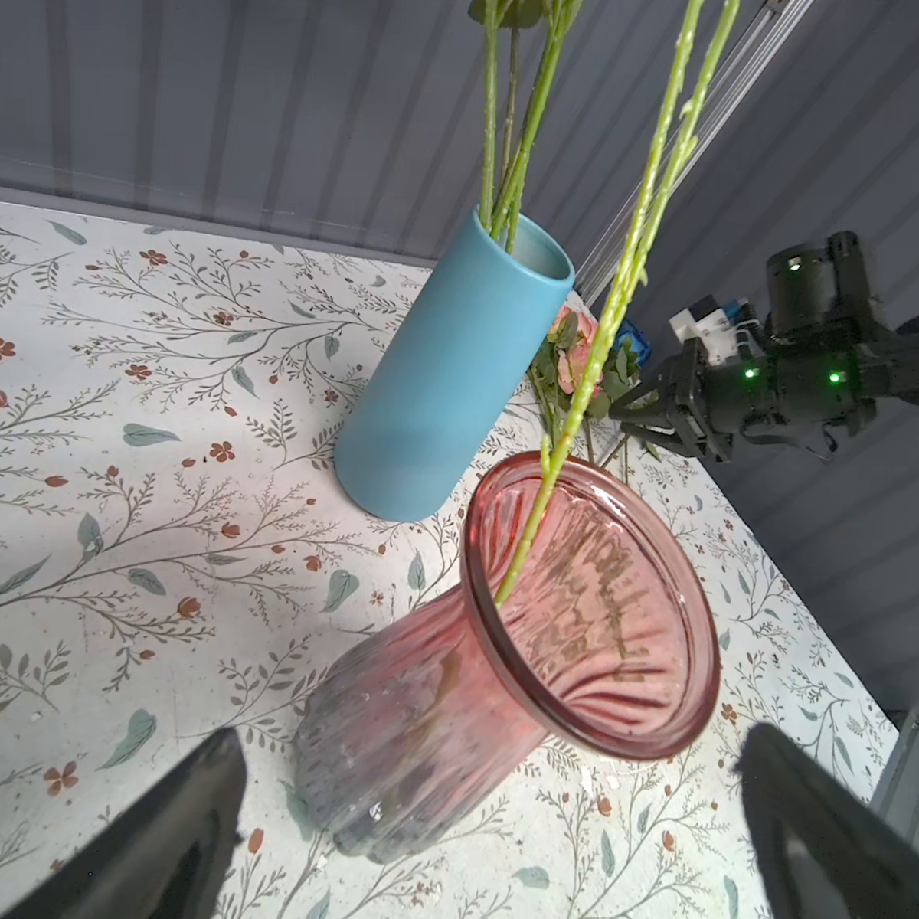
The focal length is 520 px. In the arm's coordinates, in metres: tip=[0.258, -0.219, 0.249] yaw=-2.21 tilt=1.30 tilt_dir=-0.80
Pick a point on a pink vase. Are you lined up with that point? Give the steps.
Pink vase: pixel (591, 662)
Spot straight below the gripper: (251, 911)
Offset right in the image ≈ 0.076 m
Offset up in the image ≈ 0.057 m
Image right, in the arm's axes = (cos(yaw), sin(yaw)) = (cos(-2.21), sin(-2.21)) = (-0.597, -0.803)
Image up, in the arm's axes = (-sin(yaw), cos(yaw)) = (0.803, -0.597)
Move = offset right * image right + offset up * image up = 0.076 * (-0.597, -0.803) + 0.057 * (0.803, -0.597) = (0.000, -0.095) m
New position = tip + move = (0.258, -0.219) + (0.000, -0.095) = (0.258, -0.314) m
Distance to move = sqrt(0.000^2 + (-0.095)^2) = 0.095 m
Lined up (within 0.02 m)? 0.095 >= 0.02, so no
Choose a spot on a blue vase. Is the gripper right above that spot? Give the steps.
Blue vase: pixel (443, 384)
Spot straight below the gripper: (251, 911)
Offset right in the image ≈ 0.019 m
Offset up in the image ≈ 0.225 m
Image right, in the arm's axes = (cos(yaw), sin(yaw)) = (cos(-2.21), sin(-2.21)) = (-0.597, -0.803)
Image up, in the arm's axes = (-sin(yaw), cos(yaw)) = (0.803, -0.597)
Move = offset right * image right + offset up * image up = 0.019 * (-0.597, -0.803) + 0.225 * (0.803, -0.597) = (0.169, -0.150) m
New position = tip + move = (0.258, -0.219) + (0.169, -0.150) = (0.427, -0.369) m
Distance to move = sqrt(0.169^2 + (-0.150)^2) = 0.226 m
Lined up (within 0.02 m)? 0.226 >= 0.02, so no
